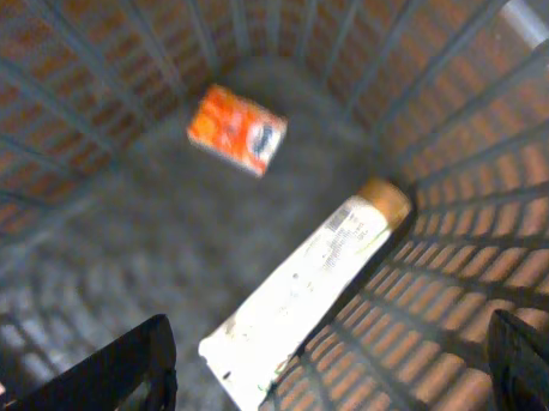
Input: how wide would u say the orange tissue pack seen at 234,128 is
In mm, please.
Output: 76 mm.
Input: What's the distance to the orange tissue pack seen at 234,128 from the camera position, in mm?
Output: 344 mm.
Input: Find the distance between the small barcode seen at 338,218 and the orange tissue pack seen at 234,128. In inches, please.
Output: 4.8 in.
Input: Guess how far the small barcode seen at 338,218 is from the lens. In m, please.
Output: 0.330 m.
